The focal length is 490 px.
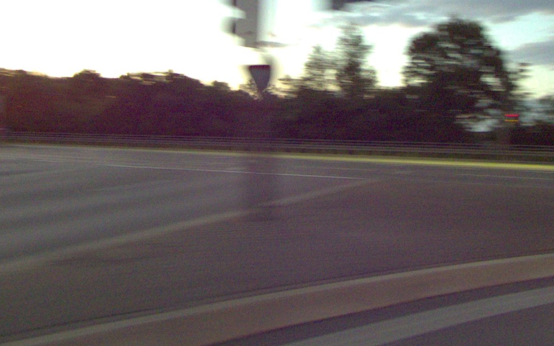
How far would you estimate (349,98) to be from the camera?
4629 cm

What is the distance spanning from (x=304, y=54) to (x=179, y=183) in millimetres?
37464

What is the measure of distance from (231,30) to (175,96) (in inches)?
1875

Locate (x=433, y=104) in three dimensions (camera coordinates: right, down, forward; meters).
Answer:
(12.88, -5.49, 41.54)

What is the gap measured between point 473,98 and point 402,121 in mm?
7356

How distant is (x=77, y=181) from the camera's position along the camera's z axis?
13923 mm

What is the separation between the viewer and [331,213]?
8.02 metres

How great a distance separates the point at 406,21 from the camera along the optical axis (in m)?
6.00

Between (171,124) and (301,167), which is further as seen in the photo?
(171,124)

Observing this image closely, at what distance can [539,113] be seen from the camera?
164ft

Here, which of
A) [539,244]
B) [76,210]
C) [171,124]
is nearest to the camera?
[539,244]

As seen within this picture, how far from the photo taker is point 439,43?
41.9 m

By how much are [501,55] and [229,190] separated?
37266 mm

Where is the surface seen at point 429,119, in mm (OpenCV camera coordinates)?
(12883, -4395, 42662)

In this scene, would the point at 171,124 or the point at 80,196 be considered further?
the point at 171,124

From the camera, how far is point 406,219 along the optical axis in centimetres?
775

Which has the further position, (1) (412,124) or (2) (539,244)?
(1) (412,124)

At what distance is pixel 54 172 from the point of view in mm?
16641

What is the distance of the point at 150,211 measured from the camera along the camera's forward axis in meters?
8.85

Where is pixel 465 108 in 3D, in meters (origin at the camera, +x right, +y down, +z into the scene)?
(15.17, -5.06, 40.66)

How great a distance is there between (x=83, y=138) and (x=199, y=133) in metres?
11.5

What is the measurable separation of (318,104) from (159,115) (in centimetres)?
1696

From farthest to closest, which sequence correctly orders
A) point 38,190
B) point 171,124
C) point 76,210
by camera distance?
point 171,124 > point 38,190 > point 76,210
